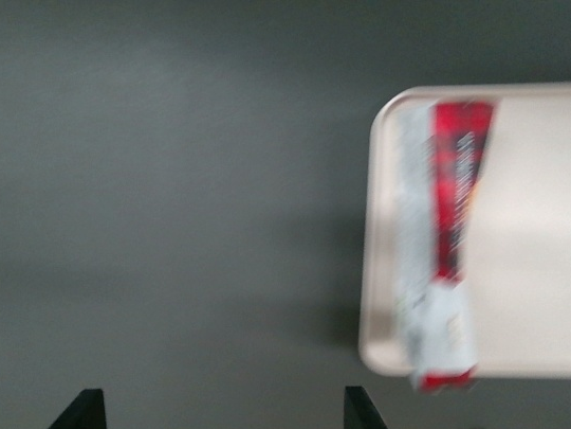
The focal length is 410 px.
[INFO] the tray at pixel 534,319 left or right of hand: Right.
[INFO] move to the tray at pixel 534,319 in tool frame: 28.7 cm to the right; 4.3 cm down; 22.4 cm forward.
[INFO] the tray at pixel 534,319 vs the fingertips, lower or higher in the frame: Higher.
